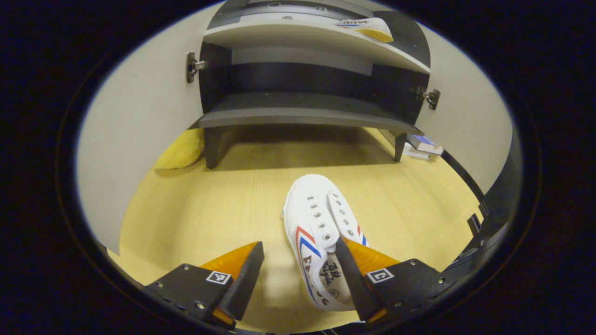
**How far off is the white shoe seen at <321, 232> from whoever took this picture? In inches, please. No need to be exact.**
6 in

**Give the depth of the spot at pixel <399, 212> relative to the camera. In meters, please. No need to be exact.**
0.23 m

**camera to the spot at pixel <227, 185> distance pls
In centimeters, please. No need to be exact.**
27 cm

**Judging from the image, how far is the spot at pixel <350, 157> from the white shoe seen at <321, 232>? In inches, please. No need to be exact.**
10 in

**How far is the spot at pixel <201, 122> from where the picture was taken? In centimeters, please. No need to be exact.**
20 cm

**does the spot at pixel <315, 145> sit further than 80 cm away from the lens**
nope

